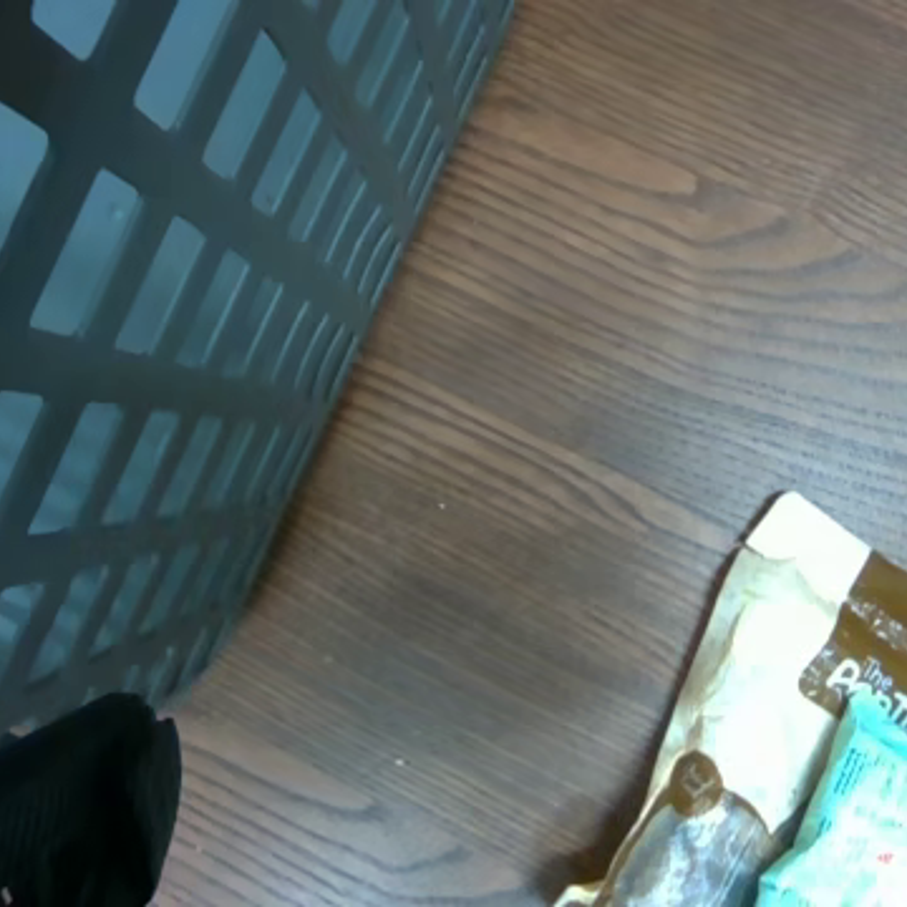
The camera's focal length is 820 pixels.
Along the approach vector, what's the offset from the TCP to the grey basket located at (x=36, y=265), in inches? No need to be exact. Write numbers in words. two inches
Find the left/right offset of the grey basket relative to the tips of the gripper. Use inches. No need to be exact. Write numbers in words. left: three inches
